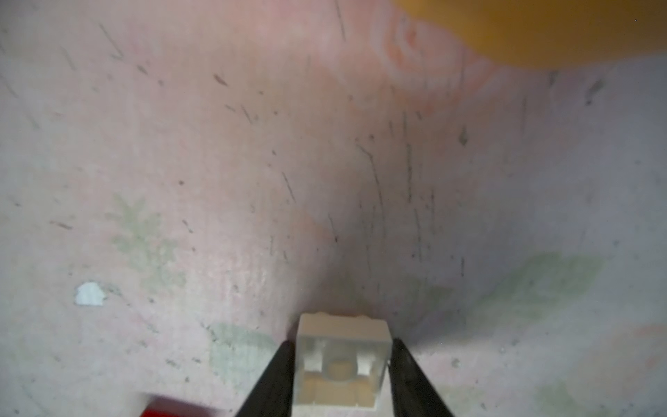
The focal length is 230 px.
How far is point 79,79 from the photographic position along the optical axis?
0.066m

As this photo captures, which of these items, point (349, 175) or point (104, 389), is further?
point (104, 389)

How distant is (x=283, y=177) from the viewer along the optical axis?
7.6cm

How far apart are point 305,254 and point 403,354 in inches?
1.87

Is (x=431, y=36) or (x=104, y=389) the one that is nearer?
(x=431, y=36)

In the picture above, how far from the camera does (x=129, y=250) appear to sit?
82 mm

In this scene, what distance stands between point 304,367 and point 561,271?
0.101 m

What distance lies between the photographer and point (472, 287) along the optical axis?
0.294 feet

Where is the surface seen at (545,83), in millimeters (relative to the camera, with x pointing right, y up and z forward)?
(62, 36, 69)

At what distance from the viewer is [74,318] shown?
0.091 m

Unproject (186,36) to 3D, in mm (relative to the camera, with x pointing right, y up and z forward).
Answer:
(-41, 45, 64)

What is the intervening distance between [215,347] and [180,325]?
16 millimetres

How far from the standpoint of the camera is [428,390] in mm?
67

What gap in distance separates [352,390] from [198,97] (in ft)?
0.339

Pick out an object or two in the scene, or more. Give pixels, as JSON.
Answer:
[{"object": "cream square brick", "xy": [343, 326]}]

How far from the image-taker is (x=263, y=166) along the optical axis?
75 mm

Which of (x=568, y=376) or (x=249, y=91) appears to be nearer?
(x=249, y=91)

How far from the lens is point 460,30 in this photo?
0.064 meters
